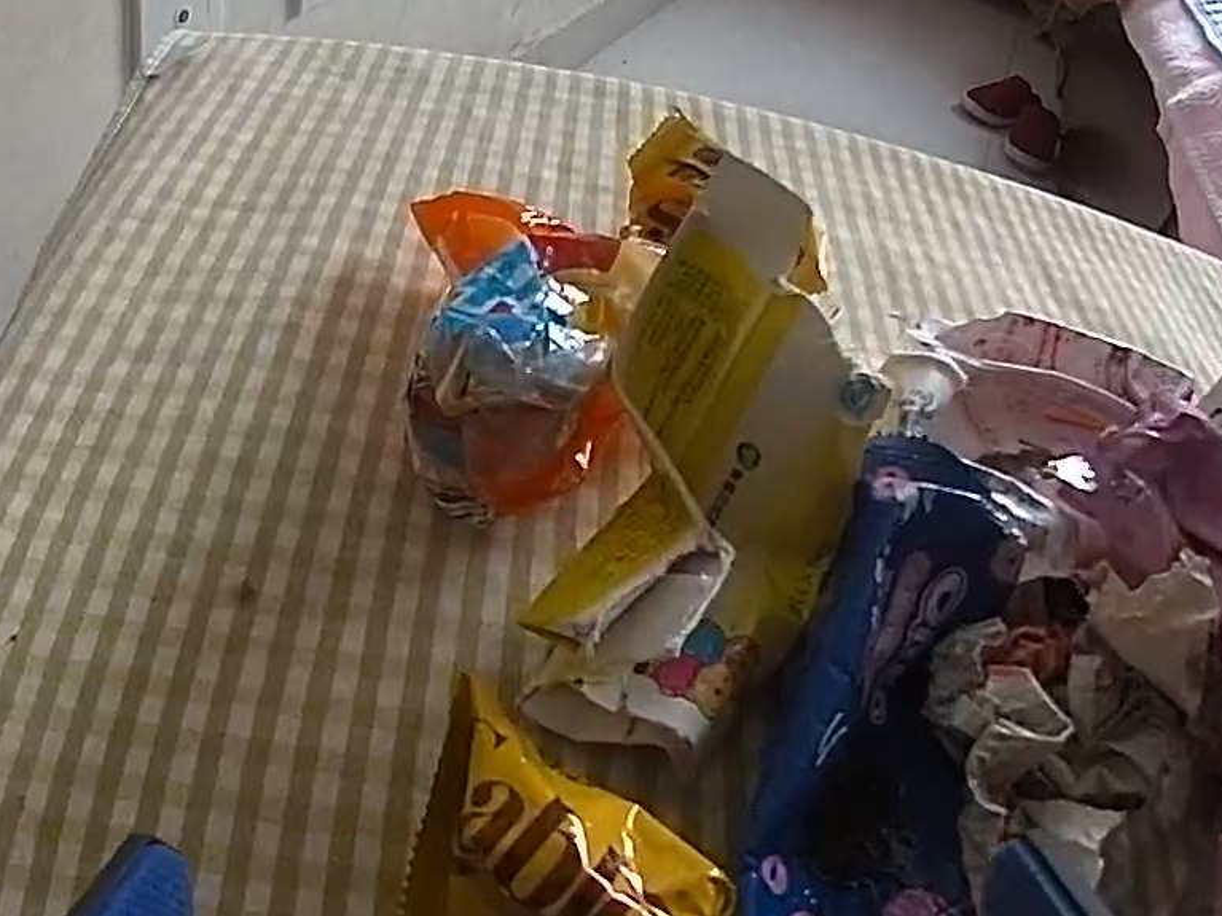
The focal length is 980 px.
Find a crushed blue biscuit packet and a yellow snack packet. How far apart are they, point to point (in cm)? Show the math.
Crushed blue biscuit packet: pixel (856, 907), depth ≈ 17.9 cm
Yellow snack packet: pixel (537, 849), depth ≈ 15.6 cm
Offset across the image ≈ 6.4 cm
Depth offset = 17.9 - 15.6 = 2.3 cm
Total distance = √(offset across the image² + depth offset²) = √(6.4² + 2.3²) = 6.8 cm
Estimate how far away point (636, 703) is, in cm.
19.1
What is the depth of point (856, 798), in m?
0.193
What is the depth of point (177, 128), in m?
0.308
